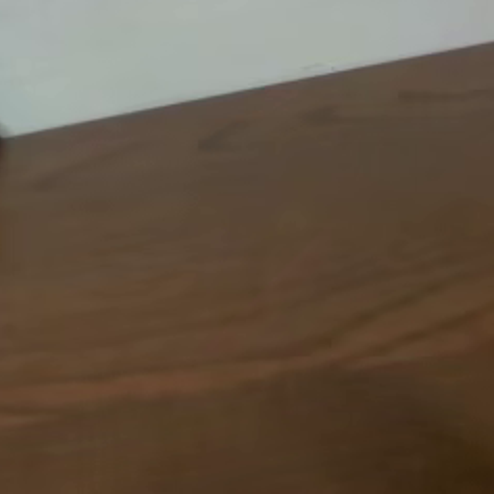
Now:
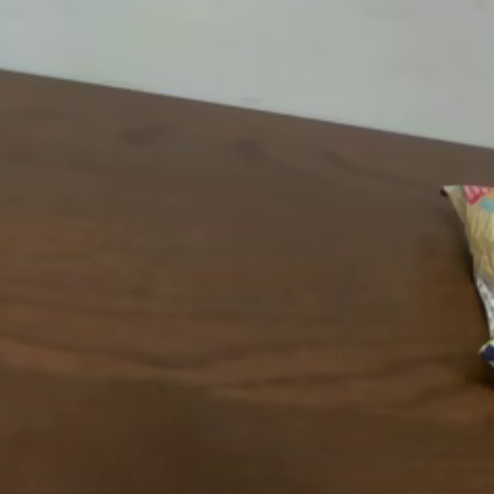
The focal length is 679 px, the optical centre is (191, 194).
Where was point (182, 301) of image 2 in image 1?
[294, 286]
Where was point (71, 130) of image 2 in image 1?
[147, 158]
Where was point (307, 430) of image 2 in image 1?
[454, 377]
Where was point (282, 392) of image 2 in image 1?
[418, 347]
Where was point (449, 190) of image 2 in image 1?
out of view
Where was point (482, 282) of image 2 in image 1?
out of view
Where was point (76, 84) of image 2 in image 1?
[141, 114]
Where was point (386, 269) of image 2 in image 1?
out of view
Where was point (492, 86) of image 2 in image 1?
out of view
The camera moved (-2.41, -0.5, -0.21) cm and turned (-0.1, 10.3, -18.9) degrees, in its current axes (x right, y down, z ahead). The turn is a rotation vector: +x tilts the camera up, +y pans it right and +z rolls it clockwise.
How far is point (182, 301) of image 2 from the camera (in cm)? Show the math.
Same point in image 1: (294, 286)
Lens distortion: small
With the camera's turn undone = (294, 286) rotated by (0.1, -10.3, 18.9) degrees = (139, 292)
Disparity in x = 139 - 182 = -43 px
Pixels from centre = 139 - 191 = -52 px
Depth = (focal length * move right - pixels from centre * move ahead) / disparity = (679 * (-2.41) - (-52) * (-0.21)) / (-43) = (-1636.39 - 10.92) / (-43) = -1647.31 / (-43) = 38.3 cm
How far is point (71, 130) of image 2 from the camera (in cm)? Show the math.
Same point in image 1: (147, 158)
Lens distortion: small
With the camera's turn undone = (147, 158) rotated by (0.1, -10.3, 18.9) degrees = (39, 123)
Disparity in x = 39 - 71 = -32 px
Pixels from centre = 39 - 191 = -152 px
Depth = (focal length * move right - pixels from centre * move ahead) / disparity = (679 * (-2.41) - (-152) * (-0.21)) / (-32) = (-1636.39 - 31.92) / (-32) = -1668.31 / (-32) = 52.1 cm
